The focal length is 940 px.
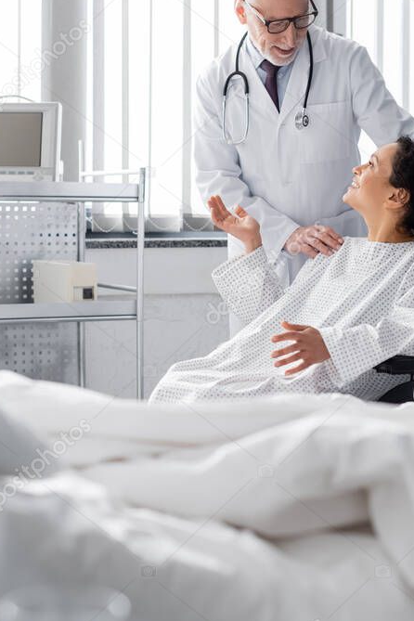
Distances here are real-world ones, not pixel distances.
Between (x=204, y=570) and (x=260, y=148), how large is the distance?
190 centimetres

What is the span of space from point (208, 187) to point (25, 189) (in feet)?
1.61

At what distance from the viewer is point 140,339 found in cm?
260

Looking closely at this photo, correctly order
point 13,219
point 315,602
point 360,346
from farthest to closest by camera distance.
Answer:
point 13,219, point 360,346, point 315,602

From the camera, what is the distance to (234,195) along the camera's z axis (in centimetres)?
238

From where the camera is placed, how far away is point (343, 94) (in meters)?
2.43

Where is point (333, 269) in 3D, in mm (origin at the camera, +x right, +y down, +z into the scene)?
(288, -93, 2130)

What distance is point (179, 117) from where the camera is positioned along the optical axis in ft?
10.2

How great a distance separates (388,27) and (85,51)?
1.12 metres

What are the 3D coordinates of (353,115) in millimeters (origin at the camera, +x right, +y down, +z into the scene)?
(385, -513, 2468)

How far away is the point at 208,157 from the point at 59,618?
208 cm

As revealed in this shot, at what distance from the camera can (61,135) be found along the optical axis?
3.01 m

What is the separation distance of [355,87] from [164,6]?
92 centimetres

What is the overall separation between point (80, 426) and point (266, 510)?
0.27 metres

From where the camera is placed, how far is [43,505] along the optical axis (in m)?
0.64

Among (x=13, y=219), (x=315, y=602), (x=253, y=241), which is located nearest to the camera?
(x=315, y=602)

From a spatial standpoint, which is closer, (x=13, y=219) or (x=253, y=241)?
(x=253, y=241)

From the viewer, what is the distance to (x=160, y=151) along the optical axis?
3096mm

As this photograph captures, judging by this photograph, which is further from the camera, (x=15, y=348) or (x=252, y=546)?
(x=15, y=348)

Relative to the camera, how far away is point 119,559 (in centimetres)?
64

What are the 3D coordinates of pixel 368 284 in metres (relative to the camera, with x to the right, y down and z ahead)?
(0.35, -0.06, 2.02)

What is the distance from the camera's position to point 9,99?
2915 millimetres

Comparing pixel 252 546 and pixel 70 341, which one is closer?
pixel 252 546
